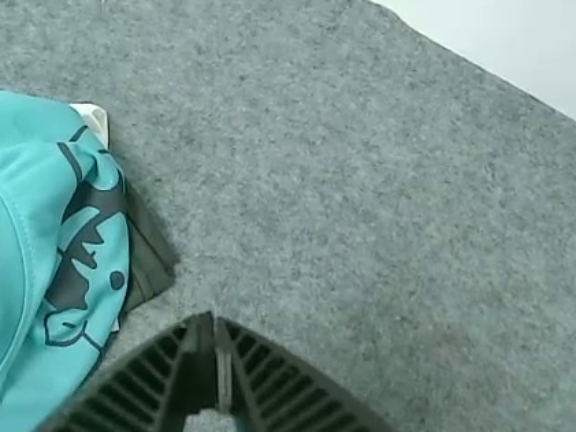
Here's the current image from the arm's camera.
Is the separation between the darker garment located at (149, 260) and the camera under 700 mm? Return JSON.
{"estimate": true}
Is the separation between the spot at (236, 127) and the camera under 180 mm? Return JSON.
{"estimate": false}
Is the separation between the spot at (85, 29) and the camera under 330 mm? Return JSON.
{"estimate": false}
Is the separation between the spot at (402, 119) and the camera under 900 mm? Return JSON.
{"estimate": true}
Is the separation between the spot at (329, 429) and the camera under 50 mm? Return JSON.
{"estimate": false}
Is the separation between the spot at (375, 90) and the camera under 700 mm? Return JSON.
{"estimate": true}
